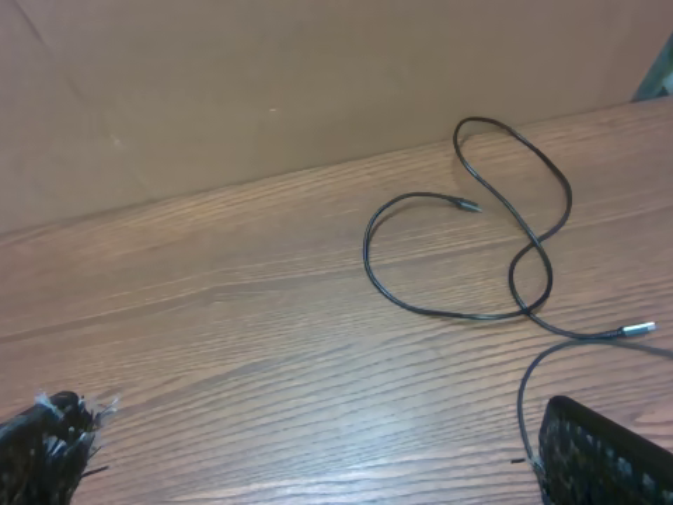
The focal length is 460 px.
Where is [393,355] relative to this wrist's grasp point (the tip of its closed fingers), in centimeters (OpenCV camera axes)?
(6.3, 7.4, 38.7)

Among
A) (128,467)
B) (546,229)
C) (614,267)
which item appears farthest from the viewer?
(546,229)

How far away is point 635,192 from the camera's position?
55.1 centimetres

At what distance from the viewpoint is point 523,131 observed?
618mm

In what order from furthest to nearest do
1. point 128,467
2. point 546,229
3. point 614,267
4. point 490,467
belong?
1. point 546,229
2. point 614,267
3. point 128,467
4. point 490,467

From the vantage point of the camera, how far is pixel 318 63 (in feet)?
1.61

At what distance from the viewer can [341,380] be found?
0.47m

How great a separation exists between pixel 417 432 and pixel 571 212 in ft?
1.04

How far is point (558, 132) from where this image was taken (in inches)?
24.00

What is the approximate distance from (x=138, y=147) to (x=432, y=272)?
1.261 feet

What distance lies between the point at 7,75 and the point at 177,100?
164 mm

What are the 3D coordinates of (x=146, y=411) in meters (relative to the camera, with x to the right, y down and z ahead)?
(-0.204, 0.170, 0.479)

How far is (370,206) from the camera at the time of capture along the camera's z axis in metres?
0.58

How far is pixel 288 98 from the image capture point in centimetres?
52.4

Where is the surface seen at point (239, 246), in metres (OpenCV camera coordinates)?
(-0.124, -0.008, 0.574)

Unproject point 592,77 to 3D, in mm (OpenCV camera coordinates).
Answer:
(320, -219, 576)

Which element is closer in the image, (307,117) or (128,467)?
(128,467)

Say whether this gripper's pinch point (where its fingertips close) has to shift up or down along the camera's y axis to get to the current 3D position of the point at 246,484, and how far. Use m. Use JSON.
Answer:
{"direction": "down", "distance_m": 0.189}

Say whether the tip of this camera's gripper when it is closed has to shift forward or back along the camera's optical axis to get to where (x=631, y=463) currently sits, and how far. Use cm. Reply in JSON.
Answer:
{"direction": "back", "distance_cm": 2.6}

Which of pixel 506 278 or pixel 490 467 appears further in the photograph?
pixel 506 278

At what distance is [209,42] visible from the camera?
44.9 centimetres

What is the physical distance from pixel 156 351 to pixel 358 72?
0.39m

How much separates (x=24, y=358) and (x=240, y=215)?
0.31m

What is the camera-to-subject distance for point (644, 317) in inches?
18.70

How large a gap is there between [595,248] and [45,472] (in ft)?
1.84

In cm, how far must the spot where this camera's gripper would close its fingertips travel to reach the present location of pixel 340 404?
38.6

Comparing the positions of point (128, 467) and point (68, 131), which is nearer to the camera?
point (128, 467)
